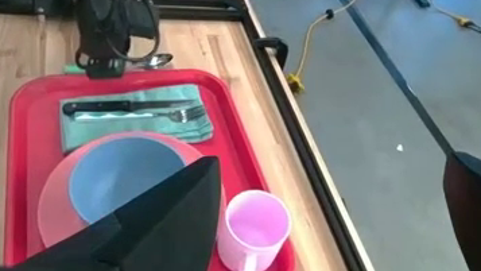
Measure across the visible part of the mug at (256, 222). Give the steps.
Physical span ~ 10.9 cm
Opposite edges: (229, 268), (273, 195)
Span in pixels = sqrt((273 - 229)**2 + (268 - 195)**2) = 85 px
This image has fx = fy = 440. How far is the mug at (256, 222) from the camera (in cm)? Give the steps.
Distance = focal length * physical span / span in pixels = 440 * 10.9 / 85 = 56.4 cm
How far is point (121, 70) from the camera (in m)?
0.651
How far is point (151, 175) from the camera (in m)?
0.632
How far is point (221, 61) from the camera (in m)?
0.908
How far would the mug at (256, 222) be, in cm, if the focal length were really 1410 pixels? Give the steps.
Distance = focal length * physical span / span in pixels = 1410 * 10.9 / 85 = 180.8 cm
